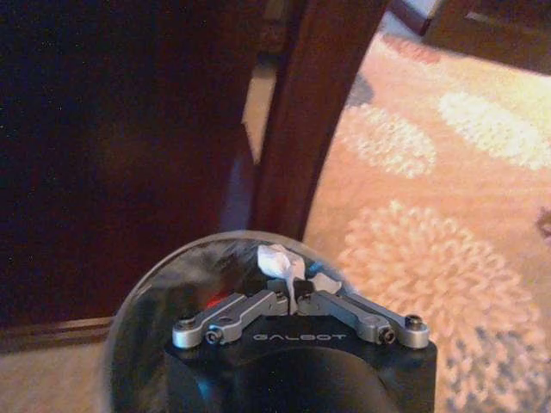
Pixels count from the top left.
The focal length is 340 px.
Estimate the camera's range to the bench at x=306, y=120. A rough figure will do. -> About 34 centimetres
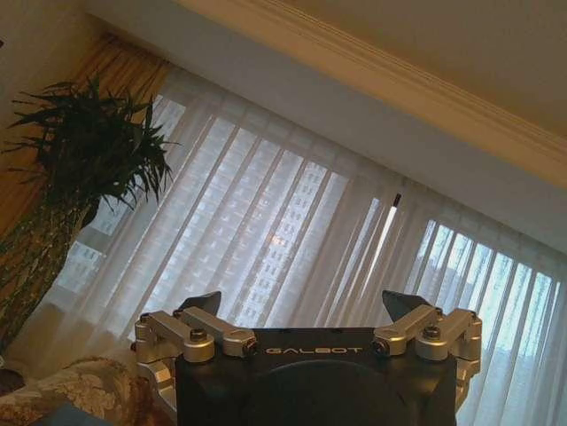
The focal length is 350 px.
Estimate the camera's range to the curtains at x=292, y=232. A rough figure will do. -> About 245 centimetres
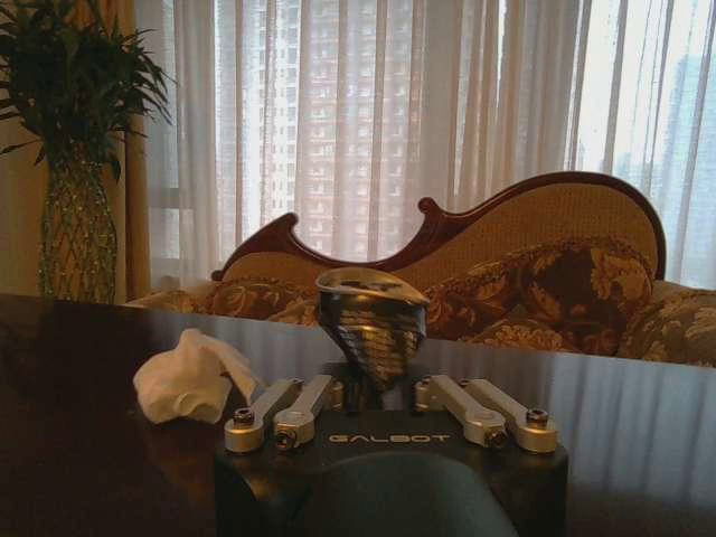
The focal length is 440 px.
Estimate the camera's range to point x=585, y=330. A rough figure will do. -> About 122 centimetres
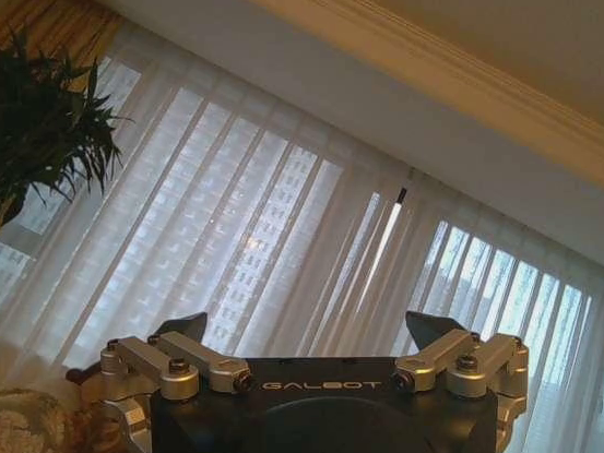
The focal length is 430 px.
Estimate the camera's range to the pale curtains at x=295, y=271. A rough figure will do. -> About 242 centimetres
